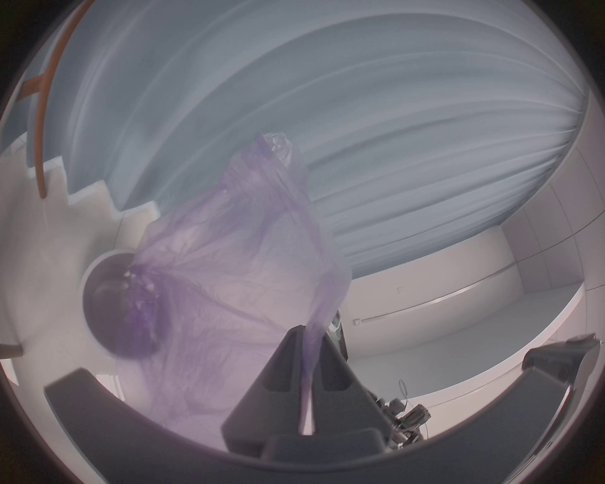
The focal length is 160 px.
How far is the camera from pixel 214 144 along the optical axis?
35.9 centimetres

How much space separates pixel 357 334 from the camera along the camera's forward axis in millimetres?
1960

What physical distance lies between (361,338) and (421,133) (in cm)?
230.6

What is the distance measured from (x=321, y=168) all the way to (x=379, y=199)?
29.1 cm

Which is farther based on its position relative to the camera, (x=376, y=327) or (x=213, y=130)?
(x=376, y=327)

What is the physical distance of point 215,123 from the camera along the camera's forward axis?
28.8 centimetres

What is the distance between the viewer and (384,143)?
414mm

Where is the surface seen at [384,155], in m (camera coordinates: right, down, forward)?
(0.250, -0.267, 0.431)

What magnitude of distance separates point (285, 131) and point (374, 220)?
59.3 cm

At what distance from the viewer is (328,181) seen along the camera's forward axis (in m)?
0.489

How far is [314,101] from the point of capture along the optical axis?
0.940ft

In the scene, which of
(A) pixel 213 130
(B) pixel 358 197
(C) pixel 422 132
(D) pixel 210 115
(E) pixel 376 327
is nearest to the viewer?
(D) pixel 210 115

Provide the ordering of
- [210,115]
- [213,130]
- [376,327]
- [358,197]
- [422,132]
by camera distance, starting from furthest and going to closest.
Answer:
[376,327]
[358,197]
[422,132]
[213,130]
[210,115]

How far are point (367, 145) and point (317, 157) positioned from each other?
0.158 m

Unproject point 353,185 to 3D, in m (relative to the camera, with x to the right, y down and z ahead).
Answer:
(0.158, -0.180, 0.480)

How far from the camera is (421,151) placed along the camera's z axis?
0.406 m

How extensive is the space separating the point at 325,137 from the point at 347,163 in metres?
0.181

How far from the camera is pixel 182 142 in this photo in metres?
0.278

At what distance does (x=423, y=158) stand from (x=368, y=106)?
312 millimetres

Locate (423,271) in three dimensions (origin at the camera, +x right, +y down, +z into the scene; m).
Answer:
(1.455, 0.349, 1.683)

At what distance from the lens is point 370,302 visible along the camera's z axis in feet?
6.306

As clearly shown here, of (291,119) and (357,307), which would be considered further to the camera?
(357,307)

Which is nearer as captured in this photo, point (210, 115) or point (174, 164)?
point (210, 115)
